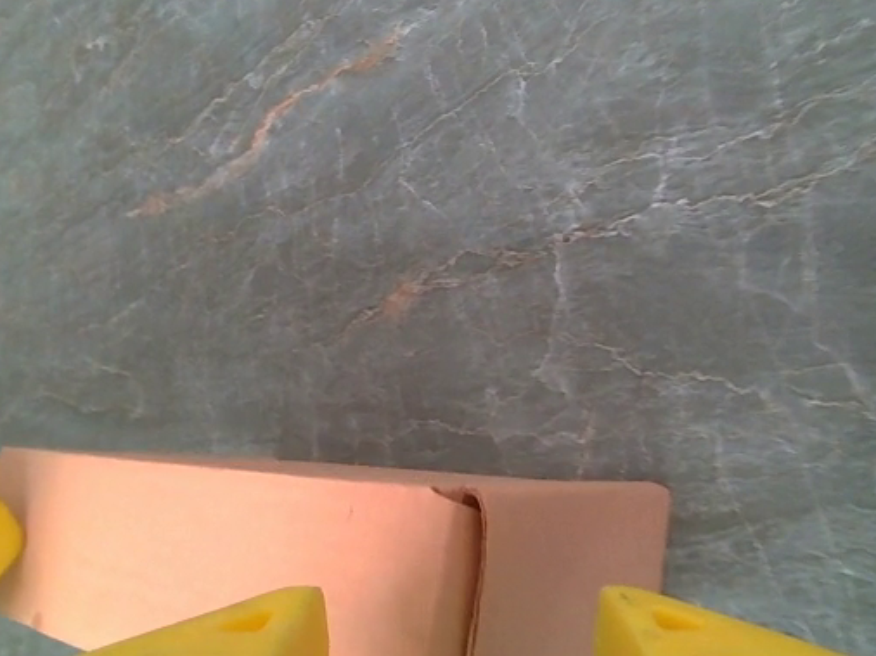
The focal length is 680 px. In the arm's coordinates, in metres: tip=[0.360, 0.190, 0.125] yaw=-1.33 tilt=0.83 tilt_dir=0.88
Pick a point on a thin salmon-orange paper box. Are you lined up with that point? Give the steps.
Thin salmon-orange paper box: at (461, 584)
Spot straight below the gripper: (523, 599)
Error right in the picture ≈ -0.004 m
Error up in the picture ≈ 0.003 m
Picture right, in the arm's axes = (cos(yaw), sin(yaw)) = (cos(-1.33), sin(-1.33)) = (0.238, -0.971)
Picture up, in the arm's axes = (-sin(yaw), cos(yaw)) = (0.971, 0.238)
Move = error right × picture right + error up × picture up = -0.004 × (0.238, -0.971) + 0.003 × (0.971, 0.238) = (0.002, 0.005) m
Target = tip + move = (0.360, 0.190) + (0.002, 0.005) = (0.362, 0.195) m
Length of the move = √(0.002² + 0.005²) = 0.005 m
Lined up (within 0.02 m)? 0.005 < 0.02, so yes
